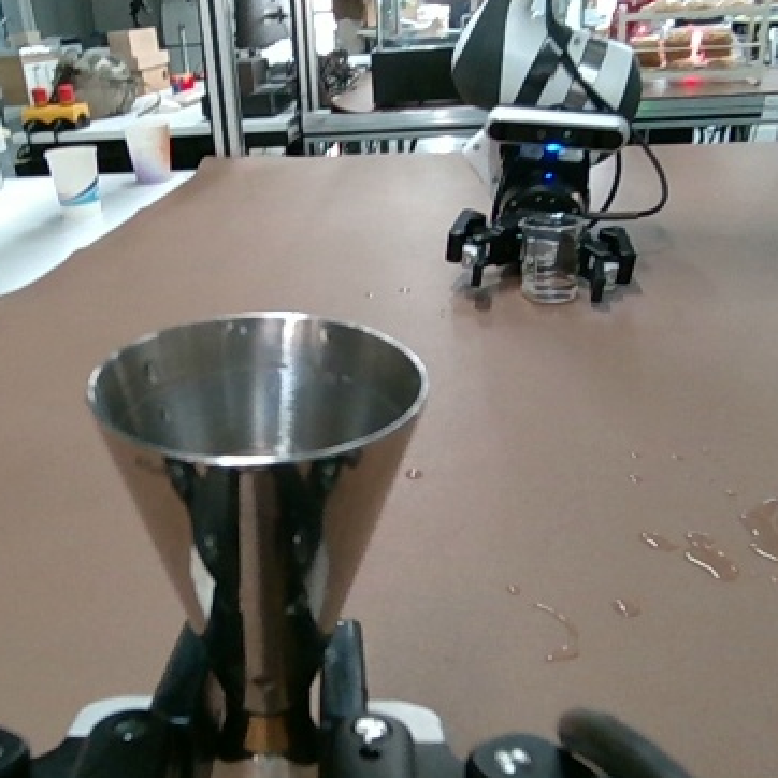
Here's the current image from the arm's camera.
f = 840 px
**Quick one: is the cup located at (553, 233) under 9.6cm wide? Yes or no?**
Yes.

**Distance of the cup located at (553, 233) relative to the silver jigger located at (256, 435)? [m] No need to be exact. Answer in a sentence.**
Between the silver jigger located at (256, 435) and the cup located at (553, 233), the distance is 0.55m.

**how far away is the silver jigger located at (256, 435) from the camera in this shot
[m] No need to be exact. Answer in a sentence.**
The silver jigger located at (256, 435) appears at a camera distance of 0.13m.

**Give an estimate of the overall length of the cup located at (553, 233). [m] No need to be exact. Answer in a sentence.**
In real life, the cup located at (553, 233) is about 0.07m long.

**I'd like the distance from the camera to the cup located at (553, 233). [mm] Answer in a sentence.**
Seen from the camera, the cup located at (553, 233) lies at a depth of 638mm.

